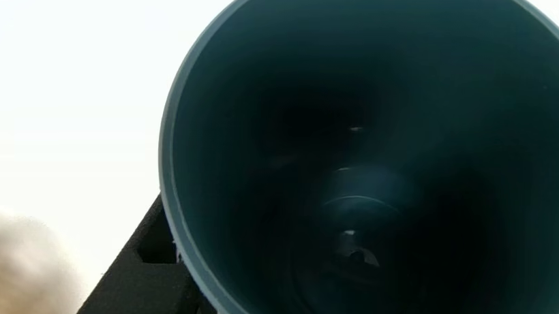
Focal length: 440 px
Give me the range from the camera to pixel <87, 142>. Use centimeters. around 21 cm
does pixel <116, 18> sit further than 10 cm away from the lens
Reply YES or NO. YES
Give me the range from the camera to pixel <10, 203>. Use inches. around 8 in
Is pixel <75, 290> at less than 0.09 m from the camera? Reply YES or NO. NO
